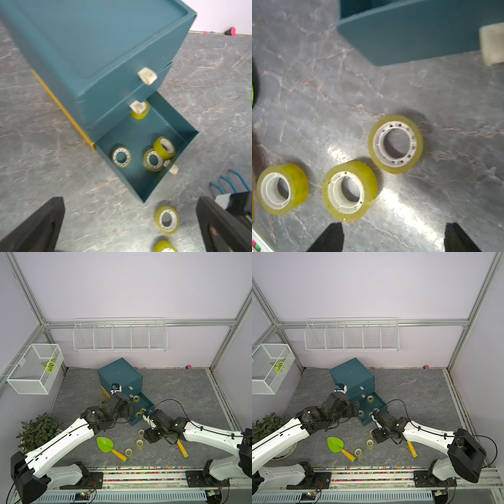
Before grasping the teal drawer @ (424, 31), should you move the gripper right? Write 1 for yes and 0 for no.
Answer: 1
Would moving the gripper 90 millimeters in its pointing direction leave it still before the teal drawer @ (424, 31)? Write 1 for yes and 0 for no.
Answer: 0
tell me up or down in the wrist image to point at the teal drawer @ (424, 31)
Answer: up
